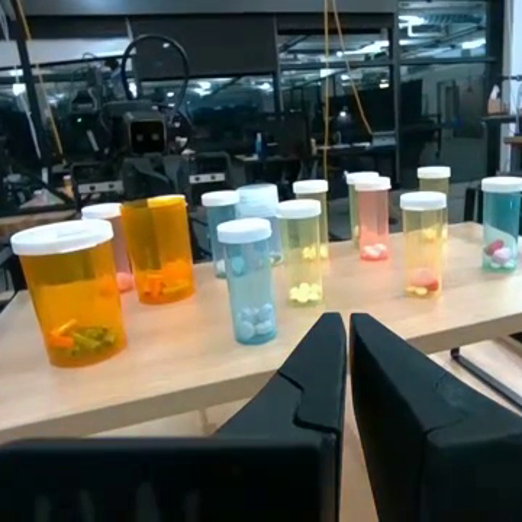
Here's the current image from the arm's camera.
Could you tell me the width of the blue bottle @ (x=244, y=234)? Measure in meters. 0.022 m
How long is the blue bottle @ (x=244, y=234) in reality? Measure in meters. 0.065 m
In this picture, how far from the camera is the white cap @ (x=70, y=237)? Measure in meters. 0.225 m
How far do you reckon the blue bottle @ (x=244, y=234) is from the white cap @ (x=70, y=237)? Measure in meters. 0.083 m
